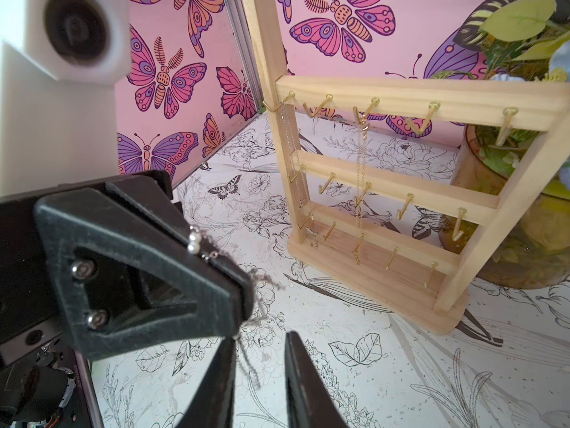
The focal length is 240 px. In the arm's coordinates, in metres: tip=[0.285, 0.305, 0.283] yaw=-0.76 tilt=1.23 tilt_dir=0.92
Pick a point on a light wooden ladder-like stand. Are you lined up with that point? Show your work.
Light wooden ladder-like stand: at (430, 304)
Spot straight below the gripper: (260, 347)
Error right in the picture ≈ 0.151 m
Error up in the picture ≈ 0.104 m
Picture right, in the arm's axes = (cos(yaw), sin(yaw)) = (cos(-0.76), sin(-0.76)) = (0.725, -0.689)
Picture up, in the arm's axes = (-sin(yaw), cos(yaw)) = (0.689, 0.725)
Move = error right * picture right + error up * picture up = 0.151 * (0.725, -0.689) + 0.104 * (0.689, 0.725) = (0.181, -0.029) m
New position = tip + move = (0.285, 0.305) + (0.181, -0.029) = (0.466, 0.276) m
Length of the move = sqrt(0.181^2 + (-0.029)^2) = 0.183 m
Lined up (within 0.02 m)? 0.183 >= 0.02, so no
